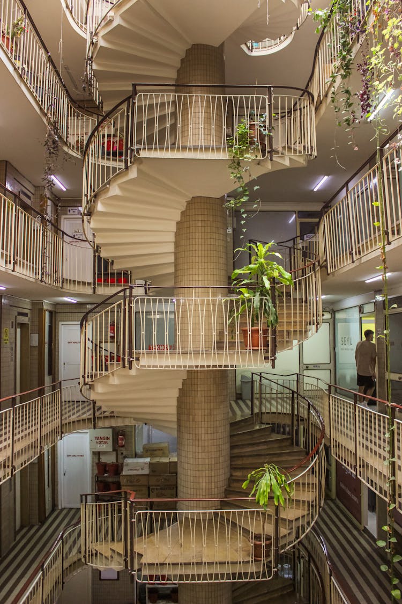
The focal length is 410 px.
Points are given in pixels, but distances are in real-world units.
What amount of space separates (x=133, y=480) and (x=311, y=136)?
676 cm

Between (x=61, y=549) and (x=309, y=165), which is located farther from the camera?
(x=309, y=165)

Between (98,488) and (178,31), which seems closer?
(178,31)

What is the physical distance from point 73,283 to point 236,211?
174 inches

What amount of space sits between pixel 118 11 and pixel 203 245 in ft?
10.1

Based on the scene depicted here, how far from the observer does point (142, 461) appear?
8.34 meters

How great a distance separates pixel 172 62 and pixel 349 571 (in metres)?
8.27

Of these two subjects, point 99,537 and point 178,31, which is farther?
point 99,537

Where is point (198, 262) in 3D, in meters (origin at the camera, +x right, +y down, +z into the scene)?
(-0.04, -0.58, 6.07)

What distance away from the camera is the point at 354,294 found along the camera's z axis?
8.49 metres

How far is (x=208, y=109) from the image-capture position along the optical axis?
19.4ft

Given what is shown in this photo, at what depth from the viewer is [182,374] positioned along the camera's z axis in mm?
5676

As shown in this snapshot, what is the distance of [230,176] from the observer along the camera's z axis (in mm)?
5395

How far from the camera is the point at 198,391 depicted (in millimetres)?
6074

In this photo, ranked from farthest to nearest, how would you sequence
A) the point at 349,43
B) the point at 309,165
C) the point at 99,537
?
the point at 309,165, the point at 99,537, the point at 349,43

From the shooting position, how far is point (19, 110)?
19.1ft

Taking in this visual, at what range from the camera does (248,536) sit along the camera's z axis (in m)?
5.45

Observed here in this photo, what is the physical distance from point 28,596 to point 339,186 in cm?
923

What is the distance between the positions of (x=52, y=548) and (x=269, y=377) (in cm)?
576

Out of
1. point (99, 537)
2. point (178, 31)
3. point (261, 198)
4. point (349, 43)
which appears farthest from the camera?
point (261, 198)

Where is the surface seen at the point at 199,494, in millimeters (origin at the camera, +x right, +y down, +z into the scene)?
(-27, 2785, 5992)

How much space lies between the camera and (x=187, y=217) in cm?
616

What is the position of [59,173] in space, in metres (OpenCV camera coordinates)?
(-2.80, -2.53, 8.15)
